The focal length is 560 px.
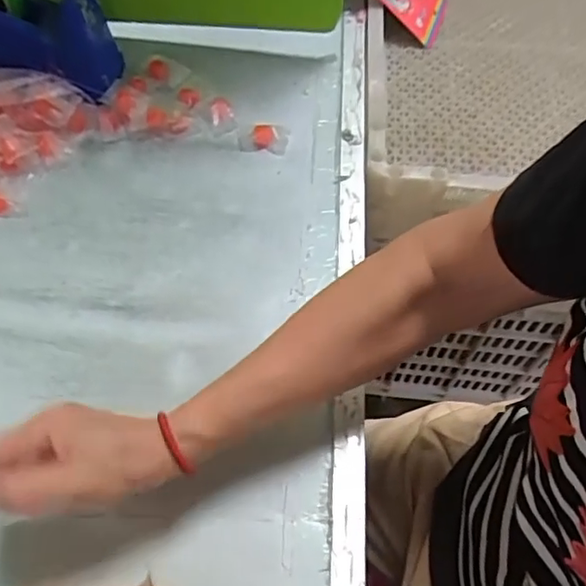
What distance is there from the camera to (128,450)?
1.078ft

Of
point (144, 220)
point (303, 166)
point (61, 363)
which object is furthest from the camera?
point (303, 166)

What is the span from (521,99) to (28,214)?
578mm

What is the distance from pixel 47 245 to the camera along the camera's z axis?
540mm

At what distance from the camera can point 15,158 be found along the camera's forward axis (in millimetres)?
581

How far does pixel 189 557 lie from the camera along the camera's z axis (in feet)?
1.241

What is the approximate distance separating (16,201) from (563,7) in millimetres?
752

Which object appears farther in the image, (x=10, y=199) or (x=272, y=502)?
(x=10, y=199)

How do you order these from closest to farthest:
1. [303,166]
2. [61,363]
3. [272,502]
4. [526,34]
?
[272,502]
[61,363]
[303,166]
[526,34]

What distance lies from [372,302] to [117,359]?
0.233 m

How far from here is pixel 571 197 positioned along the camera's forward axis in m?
0.284

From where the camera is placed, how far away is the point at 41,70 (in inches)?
23.79

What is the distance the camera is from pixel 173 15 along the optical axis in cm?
86.9

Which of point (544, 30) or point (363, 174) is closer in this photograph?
point (363, 174)

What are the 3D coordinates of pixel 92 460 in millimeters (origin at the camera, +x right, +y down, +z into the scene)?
(-118, 99, 322)

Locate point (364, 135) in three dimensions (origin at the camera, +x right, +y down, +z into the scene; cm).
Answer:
(7.8, -16.7, 64.0)

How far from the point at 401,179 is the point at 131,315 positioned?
0.970ft

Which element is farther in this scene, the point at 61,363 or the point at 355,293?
the point at 61,363

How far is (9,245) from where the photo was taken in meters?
0.544

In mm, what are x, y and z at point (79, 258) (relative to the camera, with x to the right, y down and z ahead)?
(-198, -28, 530)

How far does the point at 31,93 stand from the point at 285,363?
0.419 meters

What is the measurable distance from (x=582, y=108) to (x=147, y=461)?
659mm

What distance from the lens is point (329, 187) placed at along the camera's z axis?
0.597 meters
